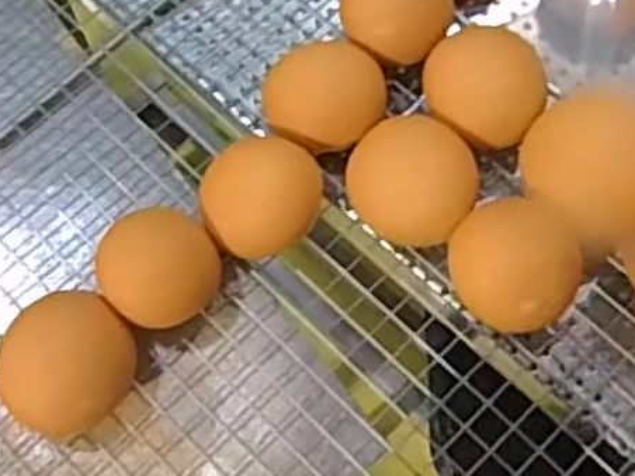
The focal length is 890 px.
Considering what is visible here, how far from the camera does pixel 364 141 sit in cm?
57.5

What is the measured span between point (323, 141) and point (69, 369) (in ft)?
0.695

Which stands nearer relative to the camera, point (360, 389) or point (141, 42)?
point (360, 389)

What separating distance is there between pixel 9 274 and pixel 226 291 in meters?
0.143

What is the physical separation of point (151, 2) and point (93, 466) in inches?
12.74

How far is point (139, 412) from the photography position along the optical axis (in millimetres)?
557

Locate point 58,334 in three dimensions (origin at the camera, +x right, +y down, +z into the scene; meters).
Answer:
(-0.151, 0.057, 0.520)

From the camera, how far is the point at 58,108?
0.608 m

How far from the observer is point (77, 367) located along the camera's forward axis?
1.725 feet

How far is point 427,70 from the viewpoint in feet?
1.896

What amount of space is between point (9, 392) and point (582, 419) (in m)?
0.341

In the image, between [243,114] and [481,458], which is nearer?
[481,458]

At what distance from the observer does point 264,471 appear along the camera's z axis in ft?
1.811

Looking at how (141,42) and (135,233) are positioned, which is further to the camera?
(141,42)

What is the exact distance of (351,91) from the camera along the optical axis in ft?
1.891

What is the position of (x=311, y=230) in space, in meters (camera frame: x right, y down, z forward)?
(-0.004, -0.005, 0.583)

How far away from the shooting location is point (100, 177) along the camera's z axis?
60.0cm

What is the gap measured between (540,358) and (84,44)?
37.9cm

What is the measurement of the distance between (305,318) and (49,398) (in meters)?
0.164

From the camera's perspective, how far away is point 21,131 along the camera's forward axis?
603mm

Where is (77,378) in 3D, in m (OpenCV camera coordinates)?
(-0.141, 0.083, 0.526)
